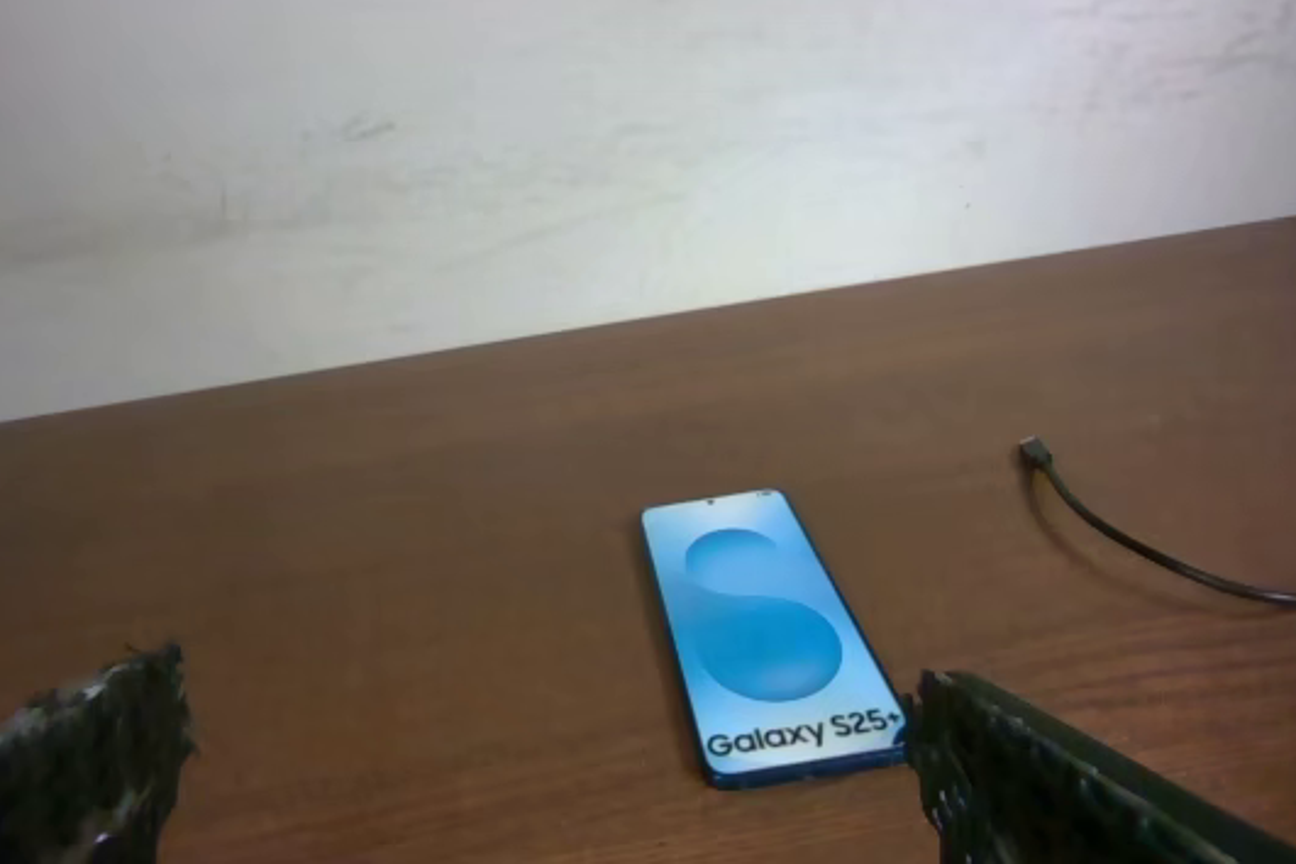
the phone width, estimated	0.075 m
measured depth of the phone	0.290 m
